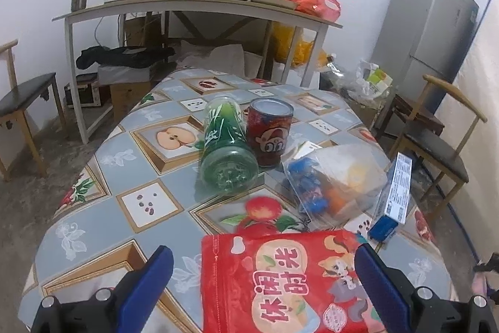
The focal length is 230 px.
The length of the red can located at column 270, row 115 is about 11cm.
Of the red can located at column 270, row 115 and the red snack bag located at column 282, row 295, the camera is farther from the red can.
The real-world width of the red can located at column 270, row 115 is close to 6cm.
